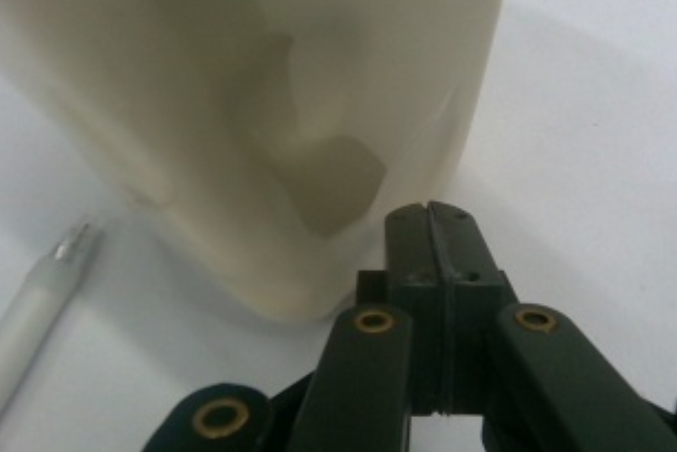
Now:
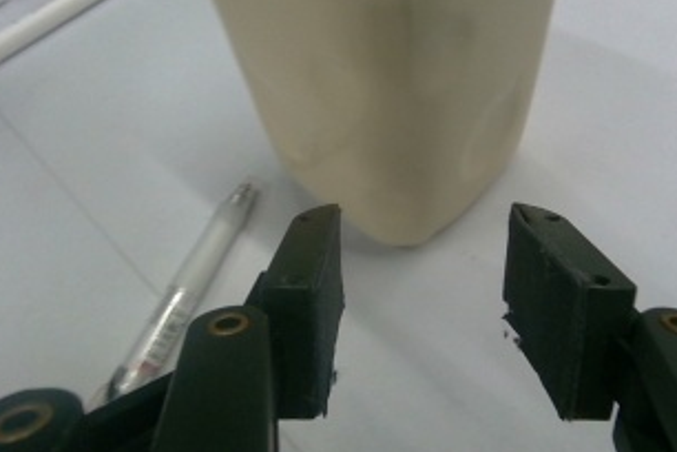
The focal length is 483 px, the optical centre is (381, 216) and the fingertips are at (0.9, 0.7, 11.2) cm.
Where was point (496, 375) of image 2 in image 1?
out of view
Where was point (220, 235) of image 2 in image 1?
[35, 312]
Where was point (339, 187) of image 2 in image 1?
[189, 246]
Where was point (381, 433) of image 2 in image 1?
out of view
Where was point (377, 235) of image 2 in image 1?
[257, 309]
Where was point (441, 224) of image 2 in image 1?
[347, 290]
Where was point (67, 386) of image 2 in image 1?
out of view
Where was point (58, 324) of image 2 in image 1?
out of view
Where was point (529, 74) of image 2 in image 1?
[470, 80]
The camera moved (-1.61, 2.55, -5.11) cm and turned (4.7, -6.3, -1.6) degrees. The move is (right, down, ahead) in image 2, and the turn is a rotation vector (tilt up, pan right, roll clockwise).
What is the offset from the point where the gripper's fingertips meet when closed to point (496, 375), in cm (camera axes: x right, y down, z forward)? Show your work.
Same point in image 1: out of view, so can't triangulate
Depth by eye ≈ 15.3 cm
Right of the camera = (x − centre x) × depth / focal length = (496 − 381) × 15.3 / 483 = 3.6 cm
Down from the camera = (y − centre y) × depth / focal length = (375 − 216) × 15.3 / 483 = 5.0 cm
Offset = (right, down, depth) − fingertips = (3.6, 5.0, 15.3) − (0.9, 0.7, 11.2) = (2.7, 4.3, 4.1) cm
Between the fingers? no
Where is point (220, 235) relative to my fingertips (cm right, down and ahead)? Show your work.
Same point in image 1: (35, 312)
Lens distortion: small
Corrected for the turn = (35, 312) rotated by (-4.7, 6.3, 1.6) degrees = (102, 337)
Parallax in x = 102 − 220 = -118 px
Pixels from centre = 102 − 381 = -279 px
Depth = (focal length × move right − pixels from centre × move ahead) / parallax = (483 × (-1.61) − (-279) × (-5.11)) / (-118) = (-777.63 − 1425.69) / (-118) = -2203.32 / (-118) = 18.7 cm
Right of the camera = (x − centre x) × depth / focal length = (220 − 381) × 18.7 / 483 = -6.2 cm
Down from the camera = (y − centre y) × depth / focal length = (235 − 216) × 18.7 / 483 = 0.7 cm
Offset = (right, down, depth) − fingertips = (-6.2, 0.7, 18.7) − (0.9, 0.7, 11.2) = (-7.1, 0.0, 7.5) cm
Between the fingers? no
